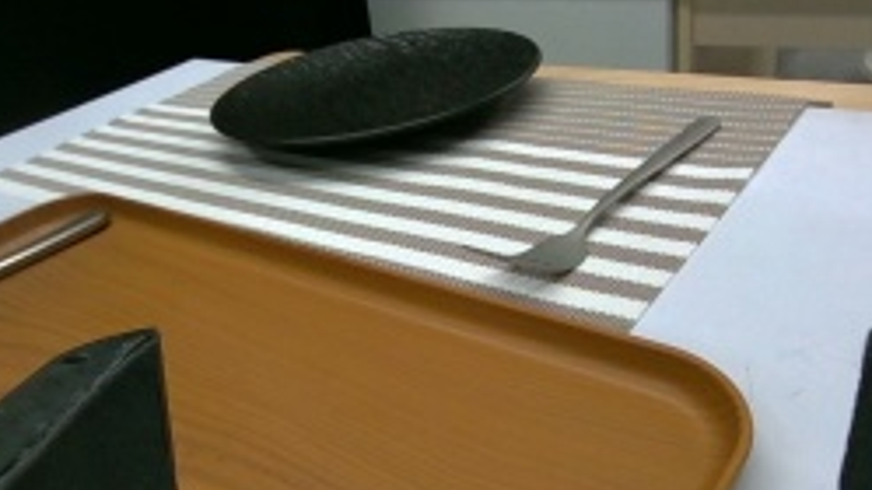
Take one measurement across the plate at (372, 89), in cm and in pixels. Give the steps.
True size ≈ 20.3 cm
Edge pixels: (211, 120), (541, 54)
Size in pixels = √((541 − 211)² + (120 − 54)²) = 337 px
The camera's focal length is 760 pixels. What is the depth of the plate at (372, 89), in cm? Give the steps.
Depth = focal length × true size / size in pixels = 760 × 20.3 / 337 = 45.8 cm
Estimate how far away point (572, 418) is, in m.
0.223
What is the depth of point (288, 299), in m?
0.304
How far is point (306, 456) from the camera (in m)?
0.226
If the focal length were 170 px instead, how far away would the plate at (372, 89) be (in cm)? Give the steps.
Depth = focal length × true size / size in pixels = 170 × 20.3 / 337 = 10.2 cm
